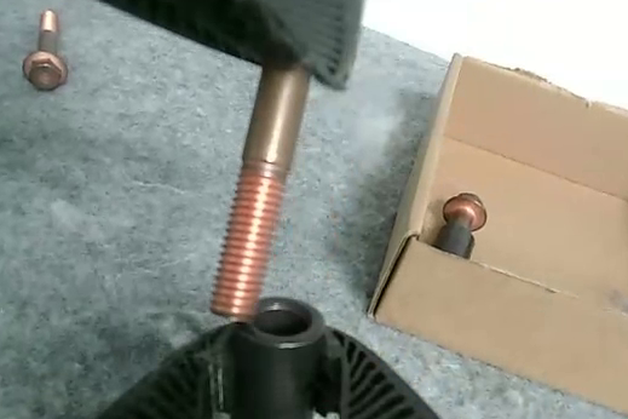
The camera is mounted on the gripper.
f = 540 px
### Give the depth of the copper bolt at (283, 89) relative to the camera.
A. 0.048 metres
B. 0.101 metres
B

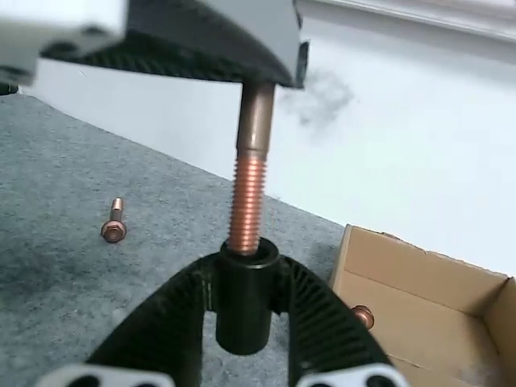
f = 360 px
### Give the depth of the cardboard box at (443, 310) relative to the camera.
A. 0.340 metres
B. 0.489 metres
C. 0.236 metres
A

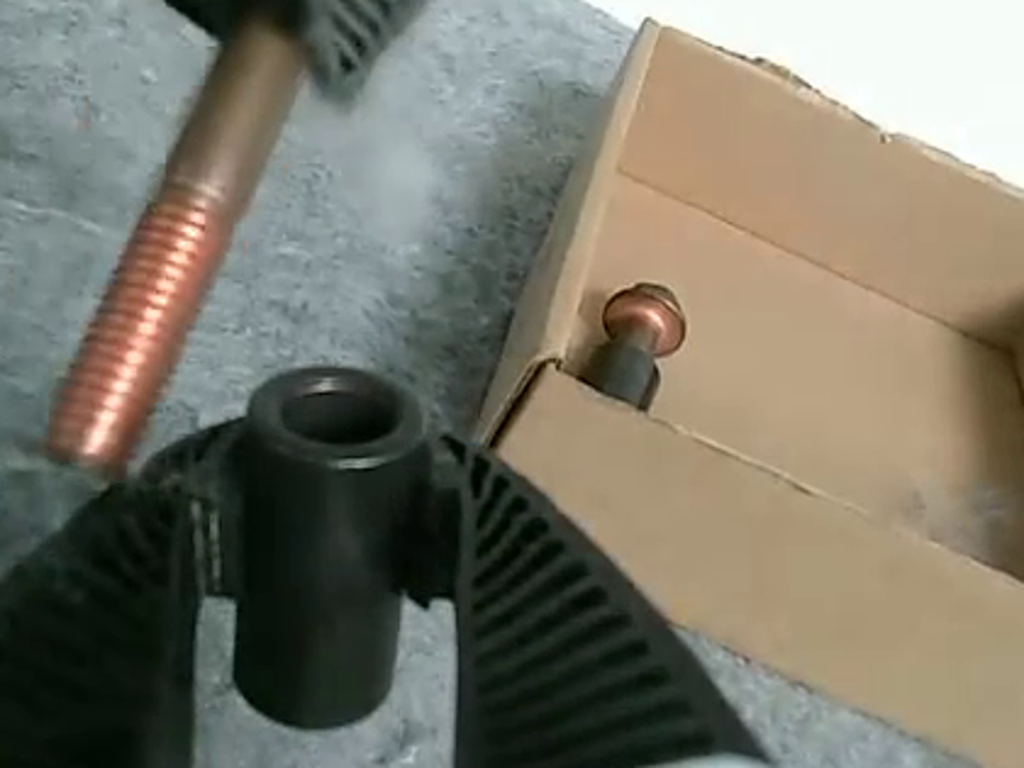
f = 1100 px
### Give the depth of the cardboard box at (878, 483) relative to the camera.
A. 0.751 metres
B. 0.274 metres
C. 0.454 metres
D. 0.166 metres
B

